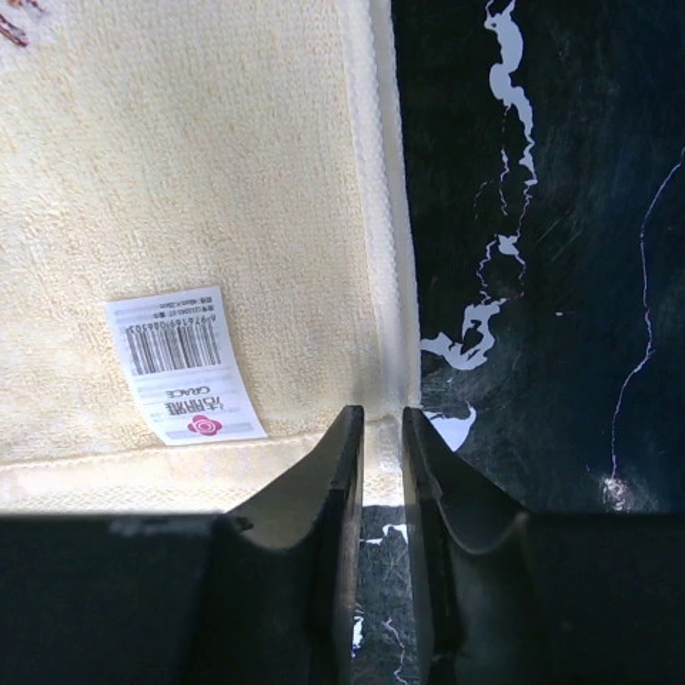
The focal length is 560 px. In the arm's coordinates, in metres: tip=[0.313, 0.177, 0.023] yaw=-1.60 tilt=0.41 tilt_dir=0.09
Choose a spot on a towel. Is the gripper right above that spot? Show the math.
Towel: pixel (136, 149)
Going straight down, the gripper lands at: (382, 410)
Offset right in the picture ≈ -0.052 m
Offset up in the picture ≈ 0.070 m
Picture right, in the arm's axes = (cos(yaw), sin(yaw)) = (cos(-1.60), sin(-1.60)) = (-0.029, -1.000)
Picture up, in the arm's axes = (-sin(yaw), cos(yaw)) = (1.000, -0.029)
Move = offset right * picture right + offset up * picture up = -0.052 * (-0.029, -1.000) + 0.070 * (1.000, -0.029) = (0.072, 0.050) m
New position = tip + move = (0.313, 0.177) + (0.072, 0.050) = (0.385, 0.227) m
Length of the move = sqrt(0.072^2 + 0.050^2) = 0.088 m
Lined up (within 0.02 m)? 0.088 >= 0.02, so no
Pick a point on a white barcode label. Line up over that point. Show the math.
White barcode label: pixel (174, 348)
Going straight down, the gripper lands at: (382, 410)
Offset right in the picture ≈ -0.053 m
Offset up in the picture ≈ 0.020 m
Picture right, in the arm's axes = (cos(yaw), sin(yaw)) = (cos(-1.60), sin(-1.60)) = (-0.029, -1.000)
Picture up, in the arm's axes = (-sin(yaw), cos(yaw)) = (1.000, -0.029)
Move = offset right * picture right + offset up * picture up = -0.053 * (-0.029, -1.000) + 0.020 * (1.000, -0.029) = (0.022, 0.052) m
New position = tip + move = (0.313, 0.177) + (0.022, 0.052) = (0.335, 0.229) m
Length of the move = sqrt(0.022^2 + 0.052^2) = 0.056 m
Lined up before moving (within 0.02 m)? 0.056 >= 0.02, so no
